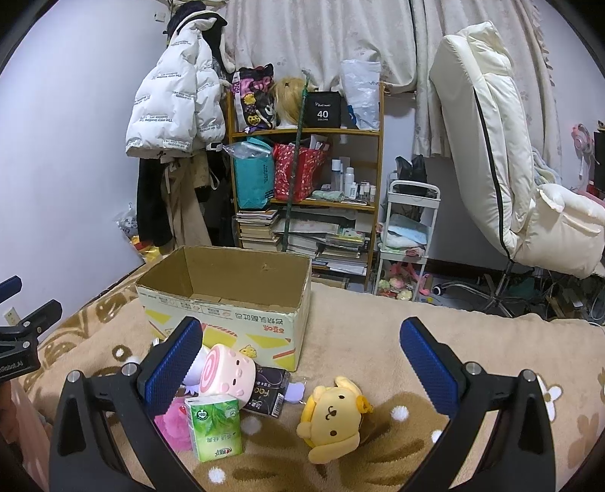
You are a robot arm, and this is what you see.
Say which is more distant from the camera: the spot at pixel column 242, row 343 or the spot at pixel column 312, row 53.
spot at pixel column 312, row 53
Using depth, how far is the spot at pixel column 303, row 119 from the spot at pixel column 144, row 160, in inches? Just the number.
29.7
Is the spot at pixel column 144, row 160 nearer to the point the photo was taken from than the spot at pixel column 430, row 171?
Yes
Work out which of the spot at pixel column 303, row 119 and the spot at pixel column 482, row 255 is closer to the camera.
spot at pixel column 303, row 119
